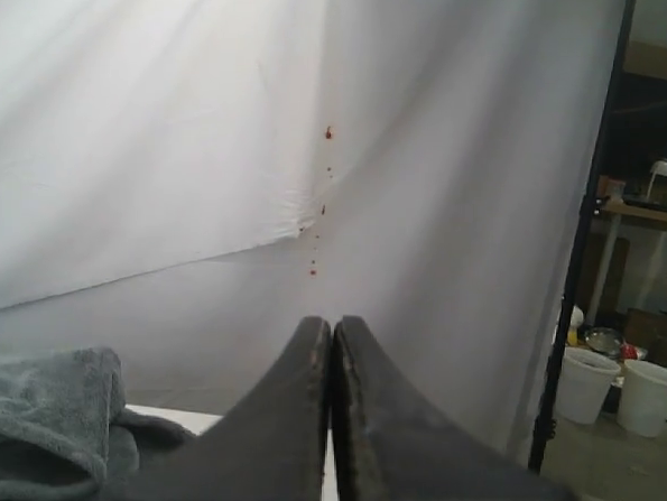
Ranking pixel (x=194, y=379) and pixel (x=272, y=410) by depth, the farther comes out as pixel (x=194, y=379).
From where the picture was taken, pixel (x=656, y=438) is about 283 cm away.
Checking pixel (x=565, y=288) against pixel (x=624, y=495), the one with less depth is pixel (x=565, y=288).
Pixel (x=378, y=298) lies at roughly 103 cm from the camera.
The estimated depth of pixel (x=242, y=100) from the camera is 93 cm.
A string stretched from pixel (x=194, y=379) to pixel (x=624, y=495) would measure 200 cm.
